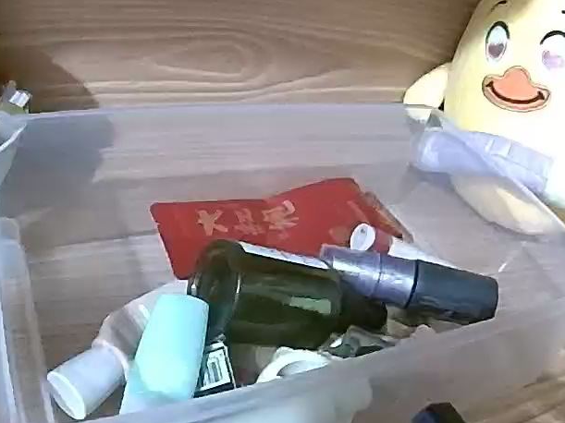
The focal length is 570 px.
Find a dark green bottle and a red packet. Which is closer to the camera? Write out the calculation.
Dark green bottle: at (266, 298), depth ≈ 22.0 cm
Red packet: at (302, 220), depth ≈ 29.5 cm
Compare the depths: 22.0 < 29.5
Closer to the camera: dark green bottle
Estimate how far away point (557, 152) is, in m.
0.284
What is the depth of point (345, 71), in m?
0.387
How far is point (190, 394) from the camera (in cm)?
20.4
